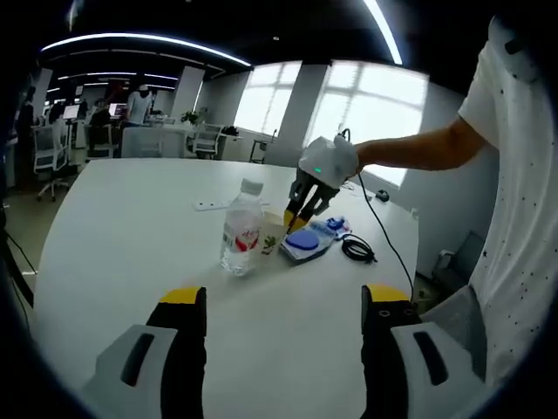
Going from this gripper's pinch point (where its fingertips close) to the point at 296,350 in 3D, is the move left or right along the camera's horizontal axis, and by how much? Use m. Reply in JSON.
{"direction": "right", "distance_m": 0.021}

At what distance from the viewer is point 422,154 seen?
0.262 metres

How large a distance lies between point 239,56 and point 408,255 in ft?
15.965

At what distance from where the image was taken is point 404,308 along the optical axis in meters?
0.071

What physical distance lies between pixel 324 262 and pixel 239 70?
18.340 ft

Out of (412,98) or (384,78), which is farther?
(384,78)

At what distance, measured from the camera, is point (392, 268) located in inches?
19.07

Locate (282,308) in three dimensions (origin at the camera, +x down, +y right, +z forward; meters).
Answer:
(0.167, -0.004, 0.272)

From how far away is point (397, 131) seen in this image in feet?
6.595

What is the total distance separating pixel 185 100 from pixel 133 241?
6.002 metres

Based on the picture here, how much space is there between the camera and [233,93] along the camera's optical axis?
431.8 cm

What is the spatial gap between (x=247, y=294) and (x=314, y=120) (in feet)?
10.195

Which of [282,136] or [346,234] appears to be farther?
[282,136]

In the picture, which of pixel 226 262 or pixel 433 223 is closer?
pixel 226 262

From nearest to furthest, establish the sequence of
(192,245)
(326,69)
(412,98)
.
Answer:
1. (192,245)
2. (412,98)
3. (326,69)

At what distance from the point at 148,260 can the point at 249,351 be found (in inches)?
9.09

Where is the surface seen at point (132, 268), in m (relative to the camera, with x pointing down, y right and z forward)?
(0.104, -0.261, 0.221)

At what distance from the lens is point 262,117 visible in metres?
3.688

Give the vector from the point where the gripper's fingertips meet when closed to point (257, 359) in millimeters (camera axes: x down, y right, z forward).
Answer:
(146, -32, 52)

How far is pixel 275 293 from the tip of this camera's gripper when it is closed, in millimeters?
203

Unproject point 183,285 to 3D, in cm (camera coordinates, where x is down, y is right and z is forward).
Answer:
(12.6, -16.3, 24.5)

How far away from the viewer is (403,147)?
280 mm

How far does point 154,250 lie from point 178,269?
68mm

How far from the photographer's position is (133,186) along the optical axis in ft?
1.509

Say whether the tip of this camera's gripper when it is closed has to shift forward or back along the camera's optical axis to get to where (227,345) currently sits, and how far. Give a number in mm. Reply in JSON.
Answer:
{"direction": "forward", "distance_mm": 59}

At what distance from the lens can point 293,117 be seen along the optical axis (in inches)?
121.48

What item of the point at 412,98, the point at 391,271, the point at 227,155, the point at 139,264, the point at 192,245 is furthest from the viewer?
the point at 227,155
